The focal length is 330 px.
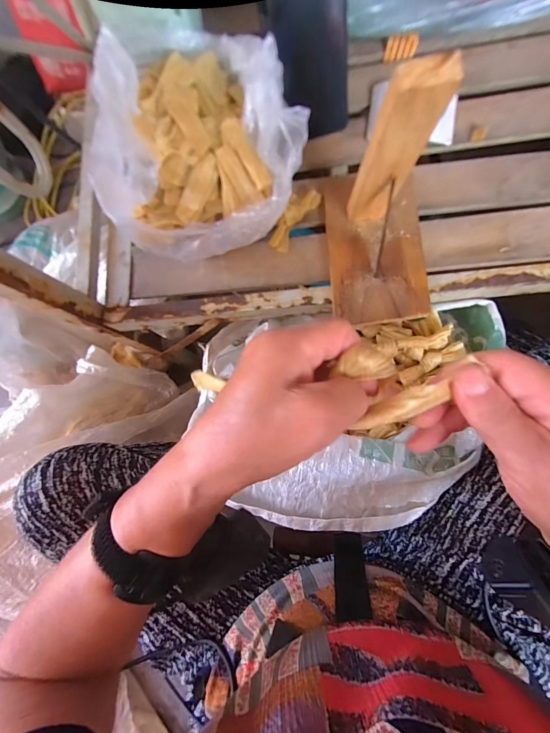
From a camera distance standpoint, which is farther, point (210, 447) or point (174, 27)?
point (174, 27)

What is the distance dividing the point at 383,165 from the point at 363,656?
0.374 meters

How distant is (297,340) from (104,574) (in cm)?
16.4

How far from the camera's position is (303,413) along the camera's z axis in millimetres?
146

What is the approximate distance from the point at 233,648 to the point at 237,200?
0.460m

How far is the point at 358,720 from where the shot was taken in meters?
0.184

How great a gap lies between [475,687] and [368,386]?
0.690ft

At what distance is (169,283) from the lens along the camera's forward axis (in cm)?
40.9

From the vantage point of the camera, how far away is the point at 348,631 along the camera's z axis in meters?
0.244

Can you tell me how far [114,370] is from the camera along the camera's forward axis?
548mm

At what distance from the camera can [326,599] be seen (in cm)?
31.0

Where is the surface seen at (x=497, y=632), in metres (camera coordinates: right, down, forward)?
(0.207, 0.248, 0.304)

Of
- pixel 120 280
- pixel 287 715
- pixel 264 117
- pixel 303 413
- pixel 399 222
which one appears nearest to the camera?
pixel 303 413

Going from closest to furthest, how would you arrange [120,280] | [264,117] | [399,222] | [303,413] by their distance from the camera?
[303,413] → [264,117] → [399,222] → [120,280]

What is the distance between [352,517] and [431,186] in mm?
384

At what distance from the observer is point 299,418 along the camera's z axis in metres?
0.146

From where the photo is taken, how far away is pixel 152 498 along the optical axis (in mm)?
163

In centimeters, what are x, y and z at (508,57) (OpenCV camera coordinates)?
(28.8, -38.2, 40.3)

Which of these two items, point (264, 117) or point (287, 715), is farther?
point (264, 117)

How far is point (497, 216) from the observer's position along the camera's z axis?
368mm

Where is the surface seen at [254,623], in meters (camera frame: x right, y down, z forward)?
(-0.020, 0.255, 0.324)

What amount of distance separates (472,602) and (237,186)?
0.482m
